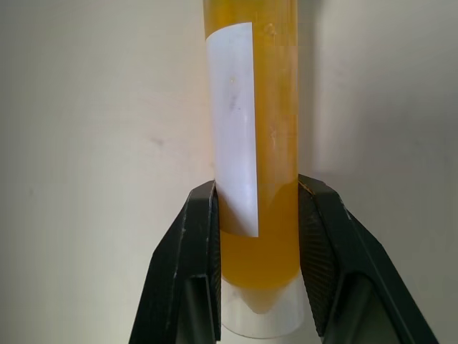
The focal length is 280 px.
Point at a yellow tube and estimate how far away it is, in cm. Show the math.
Position in the image: (251, 122)
Endpoints: (215, 169), (296, 167)
Span in pixels = √((296 - 215)² + (169 - 167)²) = 81 px
True span ≈ 2.3 cm
Distance = focal length · true span / span in pixels = 280 · 2.3 / 81 = 8.0 cm
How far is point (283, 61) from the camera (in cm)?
7.5
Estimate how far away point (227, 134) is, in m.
0.078
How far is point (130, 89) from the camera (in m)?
0.105
